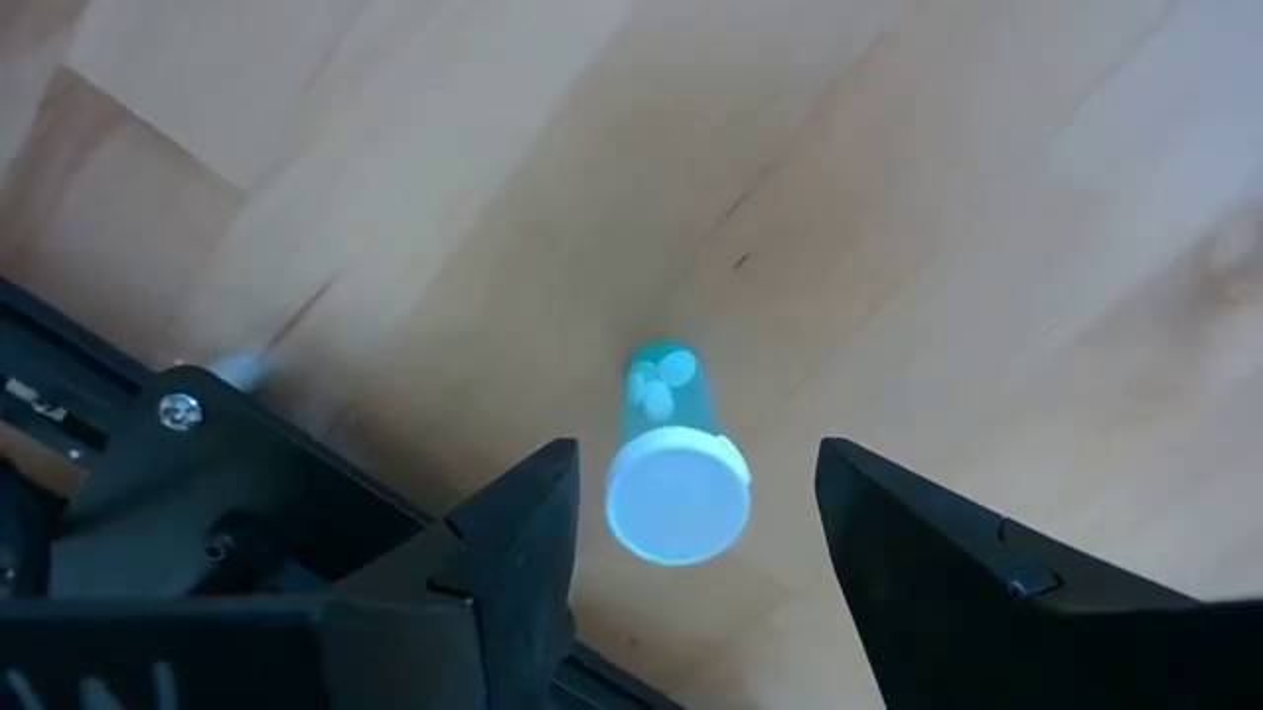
In this image, is the white cap at (677, 499) narrower than 0.015 meters? No
What's the depth of the white cap at (677, 499) in this frame? I need it in meters. 0.118 meters
